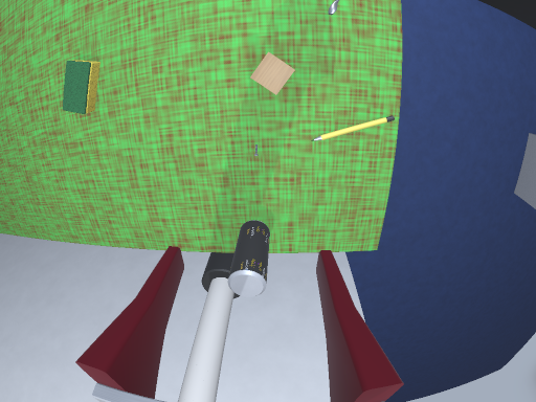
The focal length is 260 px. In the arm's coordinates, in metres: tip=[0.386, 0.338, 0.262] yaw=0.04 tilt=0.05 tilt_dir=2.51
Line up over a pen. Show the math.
Pen: pixel (355, 128)
Going straight down, the gripper lands at: (269, 135)
Error right in the picture ≈ 0.126 m
Error up in the picture ≈ 0.020 m
Picture right, in the arm's axes = (cos(yaw), sin(yaw)) = (cos(0.04), sin(0.04)) = (0.999, 0.040)
Picture up, in the arm's axes = (-sin(yaw), cos(yaw)) = (-0.040, 0.999)
Move = error right * picture right + error up * picture up = 0.126 * (0.999, 0.040) + 0.020 * (-0.040, 0.999) = (0.125, 0.025) m
New position = tip + move = (0.386, 0.338) + (0.125, 0.025) = (0.511, 0.363) m
Length of the move = sqrt(0.125^2 + 0.025^2) = 0.127 m
Already lined up (within 0.02 m)? 0.127 >= 0.02, so no
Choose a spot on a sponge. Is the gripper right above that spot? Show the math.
Sponge: pixel (81, 86)
Going straight down, the gripper lands at: (269, 135)
Error right in the picture ≈ -0.303 m
Error up in the picture ≈ 0.102 m
Picture right, in the arm's axes = (cos(yaw), sin(yaw)) = (cos(0.04), sin(0.04)) = (0.999, 0.040)
Picture up, in the arm's axes = (-sin(yaw), cos(yaw)) = (-0.040, 0.999)
Move = error right * picture right + error up * picture up = -0.303 * (0.999, 0.040) + 0.102 * (-0.040, 0.999) = (-0.307, 0.090) m
New position = tip + move = (0.386, 0.338) + (-0.307, 0.090) = (0.079, 0.428) m
Length of the move = sqrt((-0.307)^2 + 0.090^2) = 0.320 m
Lined up (within 0.02 m)? 0.320 >= 0.02, so no
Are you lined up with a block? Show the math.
Block: pixel (272, 73)
Going straight down, the gripper lands at: (269, 135)
Error right in the picture ≈ 0.004 m
Error up in the picture ≈ 0.092 m
Picture right, in the arm's axes = (cos(yaw), sin(yaw)) = (cos(0.04), sin(0.04)) = (0.999, 0.040)
Picture up, in the arm's axes = (-sin(yaw), cos(yaw)) = (-0.040, 0.999)
Move = error right * picture right + error up * picture up = 0.004 * (0.999, 0.040) + 0.092 * (-0.040, 0.999) = (0.000, 0.092) m
New position = tip + move = (0.386, 0.338) + (0.000, 0.092) = (0.386, 0.430) m
Length of the move = sqrt(0.000^2 + 0.092^2) = 0.092 m
Lined up (within 0.02 m)? 0.092 >= 0.02, so no
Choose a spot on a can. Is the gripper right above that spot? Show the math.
Can: pixel (250, 260)
Going straight down, the gripper lands at: (269, 135)
Error right in the picture ≈ -0.019 m
Error up in the picture ≈ -0.145 m
Picture right, in the arm's axes = (cos(yaw), sin(yaw)) = (cos(0.04), sin(0.04)) = (0.999, 0.040)
Picture up, in the arm's axes = (-sin(yaw), cos(yaw)) = (-0.040, 0.999)
Move = error right * picture right + error up * picture up = -0.019 * (0.999, 0.040) + (-0.145) * (-0.040, 0.999) = (-0.013, -0.146) m
New position = tip + move = (0.386, 0.338) + (-0.013, -0.146) = (0.373, 0.192) m
Length of the move = sqrt((-0.013)^2 + (-0.146)^2) = 0.147 m
Lined up (within 0.02 m)? 0.147 >= 0.02, so no
